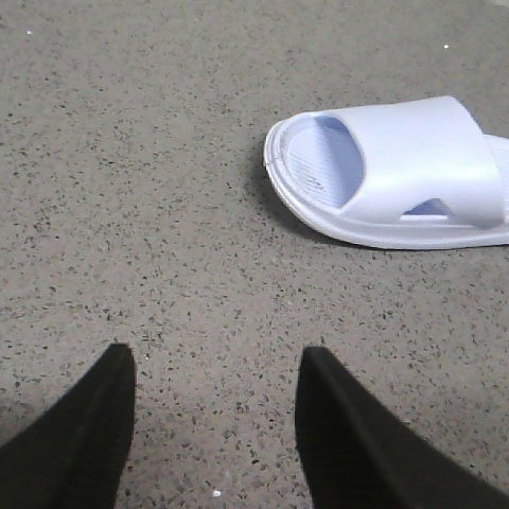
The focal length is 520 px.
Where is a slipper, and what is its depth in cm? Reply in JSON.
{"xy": [405, 175], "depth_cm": 28.0}
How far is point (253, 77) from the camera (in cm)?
37.2
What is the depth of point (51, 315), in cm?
22.9
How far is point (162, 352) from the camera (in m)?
0.235
